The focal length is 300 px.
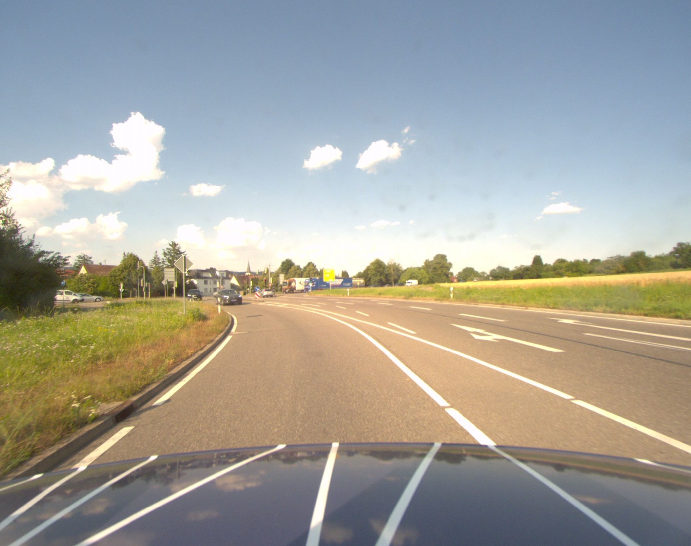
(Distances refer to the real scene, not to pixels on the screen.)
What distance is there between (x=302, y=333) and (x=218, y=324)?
145 inches

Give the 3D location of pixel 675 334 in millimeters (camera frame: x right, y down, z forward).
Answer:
(8531, 1599, 8038)

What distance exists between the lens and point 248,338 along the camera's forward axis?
10.4 metres

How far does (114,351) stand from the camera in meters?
6.50

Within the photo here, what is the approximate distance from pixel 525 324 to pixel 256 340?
369 inches

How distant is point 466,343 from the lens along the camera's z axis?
805 centimetres

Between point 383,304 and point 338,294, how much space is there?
19.9m

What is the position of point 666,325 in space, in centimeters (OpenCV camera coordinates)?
(924, 154, 896)

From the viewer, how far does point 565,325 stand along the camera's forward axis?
10.2 meters

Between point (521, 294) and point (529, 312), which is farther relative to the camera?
point (521, 294)

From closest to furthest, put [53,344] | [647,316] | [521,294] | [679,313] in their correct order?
[53,344]
[679,313]
[647,316]
[521,294]

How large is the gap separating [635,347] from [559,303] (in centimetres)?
768

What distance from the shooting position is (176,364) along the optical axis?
238 inches

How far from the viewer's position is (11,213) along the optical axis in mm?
16306

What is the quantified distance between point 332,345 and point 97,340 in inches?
230

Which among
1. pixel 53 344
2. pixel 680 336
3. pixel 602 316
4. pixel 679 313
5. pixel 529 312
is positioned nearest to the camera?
pixel 53 344

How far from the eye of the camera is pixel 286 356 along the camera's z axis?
7.30m

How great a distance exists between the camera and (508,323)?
11343 mm

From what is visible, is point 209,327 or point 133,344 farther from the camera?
point 209,327

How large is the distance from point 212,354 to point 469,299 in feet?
56.1

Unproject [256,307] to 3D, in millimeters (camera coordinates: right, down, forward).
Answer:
(-7782, 3025, 25697)

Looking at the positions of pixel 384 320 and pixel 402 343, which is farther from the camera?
pixel 384 320

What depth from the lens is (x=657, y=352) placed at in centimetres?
633
